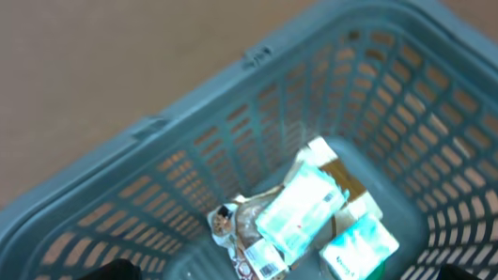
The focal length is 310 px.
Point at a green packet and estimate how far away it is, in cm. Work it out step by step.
Location: (290, 221)
Opposite edges: (273, 244), (329, 176)
Apparent size = √((329 - 273)² + (244 - 176)²) = 88 px
Actual size ≈ 12.0 cm
Depth = focal length · actual size / apparent size = 310 · 12.0 / 88 = 42.3 cm
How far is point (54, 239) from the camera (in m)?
0.229
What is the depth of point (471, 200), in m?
0.357
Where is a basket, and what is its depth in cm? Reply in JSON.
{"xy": [454, 132], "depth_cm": 32.5}
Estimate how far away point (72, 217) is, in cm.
23.0
